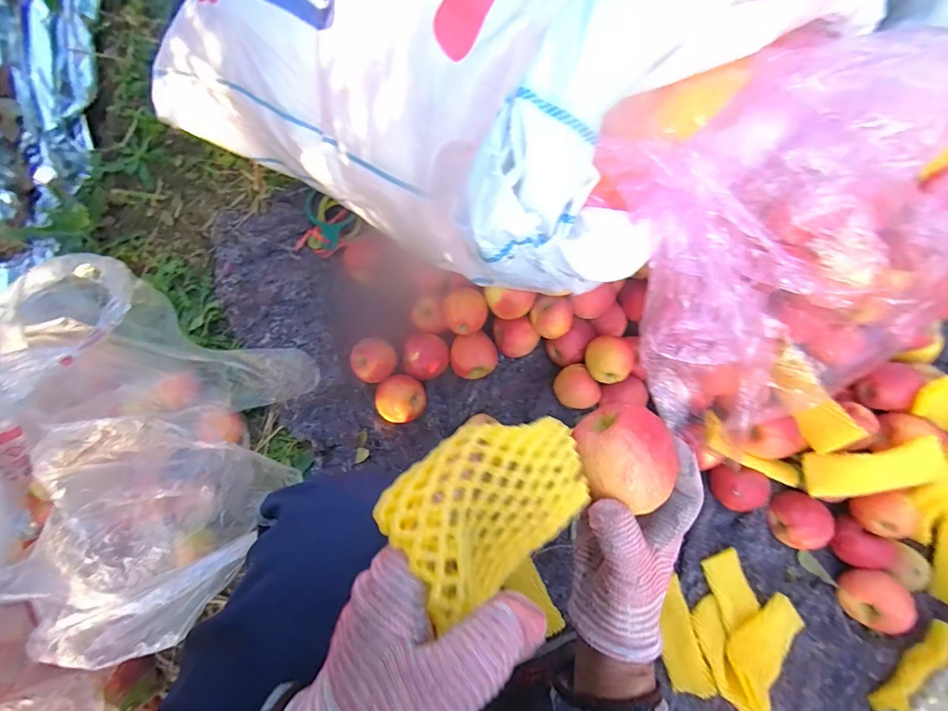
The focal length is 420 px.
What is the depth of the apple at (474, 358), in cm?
73.0
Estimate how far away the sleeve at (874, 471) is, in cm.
58.3
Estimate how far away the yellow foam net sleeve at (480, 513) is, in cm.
22.4
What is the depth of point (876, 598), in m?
0.58
